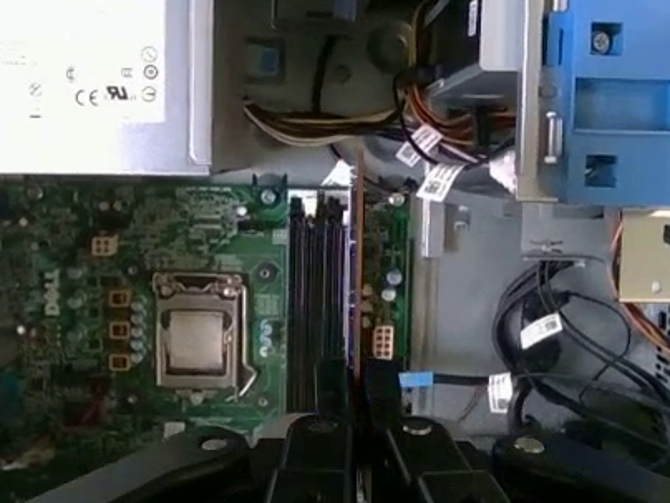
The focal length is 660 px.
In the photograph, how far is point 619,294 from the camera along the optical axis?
23.4 cm

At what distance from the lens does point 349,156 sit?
1.224 ft

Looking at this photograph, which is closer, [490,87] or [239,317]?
[490,87]

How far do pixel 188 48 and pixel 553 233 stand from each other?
0.680 ft

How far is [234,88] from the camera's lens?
300 millimetres

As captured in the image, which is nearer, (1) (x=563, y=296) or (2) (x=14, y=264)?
(2) (x=14, y=264)

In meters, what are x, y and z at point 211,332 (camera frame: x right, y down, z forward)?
(-0.070, 0.046, 0.373)

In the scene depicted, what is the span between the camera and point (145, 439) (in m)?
0.385

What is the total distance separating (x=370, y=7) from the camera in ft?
1.190

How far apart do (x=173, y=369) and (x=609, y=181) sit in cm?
25.5

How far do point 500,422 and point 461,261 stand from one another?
10.1cm

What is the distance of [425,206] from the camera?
0.382 metres

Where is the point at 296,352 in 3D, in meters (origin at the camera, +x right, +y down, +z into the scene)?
(-0.022, 0.057, 0.376)

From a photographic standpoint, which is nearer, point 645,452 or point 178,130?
point 178,130

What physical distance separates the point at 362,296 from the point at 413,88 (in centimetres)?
11.6

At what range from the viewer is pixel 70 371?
1.233 feet

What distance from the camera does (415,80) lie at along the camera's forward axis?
308mm
